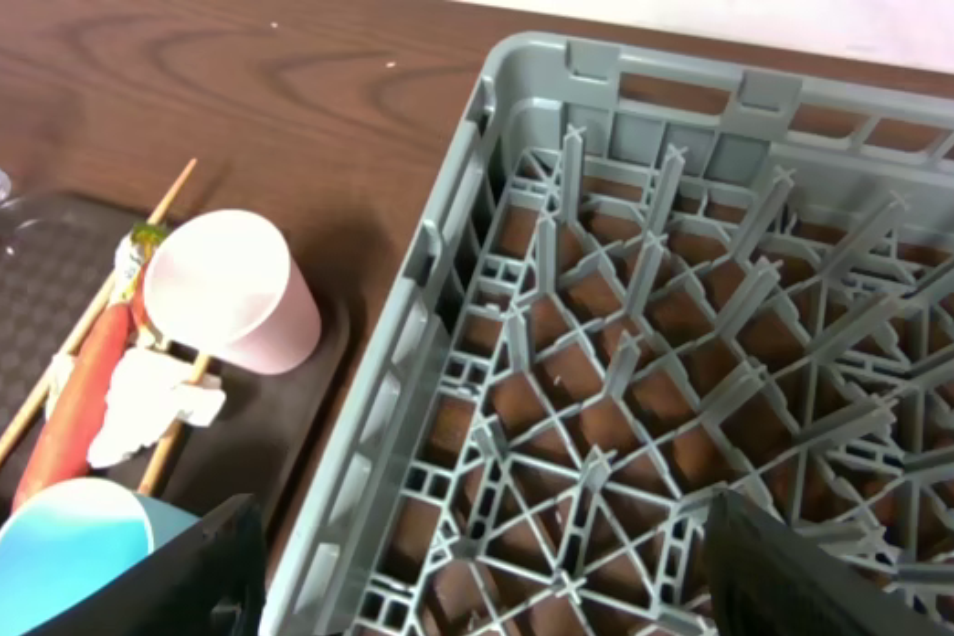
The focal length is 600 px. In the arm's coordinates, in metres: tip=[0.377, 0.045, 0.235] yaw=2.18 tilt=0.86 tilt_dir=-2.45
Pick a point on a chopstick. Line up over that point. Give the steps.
Chopstick: at (13, 432)
Going straight down, the gripper lands at: (529, 577)
Offset right in the image ≈ -0.312 m
Offset up in the image ≈ 0.077 m
Image right, in the arm's axes = (cos(yaw), sin(yaw)) = (cos(2.18), sin(2.18)) = (-0.572, 0.820)
Image up, in the arm's axes = (-sin(yaw), cos(yaw)) = (-0.820, -0.572)
Move = offset right * image right + offset up * image up = -0.312 * (-0.572, 0.820) + 0.077 * (-0.820, -0.572) = (0.115, -0.300) m
Goal = tip + move = (0.377, 0.045) + (0.115, -0.300) = (0.492, -0.255) m
Distance to move = sqrt(0.115^2 + (-0.300)^2) = 0.321 m
Lined up before moving (within 0.02 m)? 0.321 >= 0.02, so no
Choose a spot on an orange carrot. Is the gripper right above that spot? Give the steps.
Orange carrot: at (59, 465)
Going straight down, the gripper lands at: (529, 577)
Offset right in the image ≈ -0.263 m
Offset up in the image ≈ 0.054 m
Image right, in the arm's axes = (cos(yaw), sin(yaw)) = (cos(2.18), sin(2.18)) = (-0.572, 0.820)
Image up, in the arm's axes = (-sin(yaw), cos(yaw)) = (-0.820, -0.572)
Move = offset right * image right + offset up * image up = -0.263 * (-0.572, 0.820) + 0.054 * (-0.820, -0.572) = (0.106, -0.247) m
Goal = tip + move = (0.377, 0.045) + (0.106, -0.247) = (0.483, -0.202) m
Distance to move = sqrt(0.106^2 + (-0.247)^2) = 0.269 m
Lined up (within 0.02 m)? 0.269 >= 0.02, so no
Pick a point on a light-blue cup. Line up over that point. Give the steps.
Light-blue cup: at (86, 527)
Going straight down, the gripper lands at: (529, 577)
Offset right in the image ≈ -0.210 m
Offset up in the image ≈ 0.019 m
Image right, in the arm's axes = (cos(yaw), sin(yaw)) = (cos(2.18), sin(2.18)) = (-0.572, 0.820)
Image up, in the arm's axes = (-sin(yaw), cos(yaw)) = (-0.820, -0.572)
Move = offset right * image right + offset up * image up = -0.210 * (-0.572, 0.820) + 0.019 * (-0.820, -0.572) = (0.105, -0.183) m
Goal = tip + move = (0.377, 0.045) + (0.105, -0.183) = (0.482, -0.138) m
Distance to move = sqrt(0.105^2 + (-0.183)^2) = 0.211 m
Lined up before moving (within 0.02 m)? 0.211 >= 0.02, so no
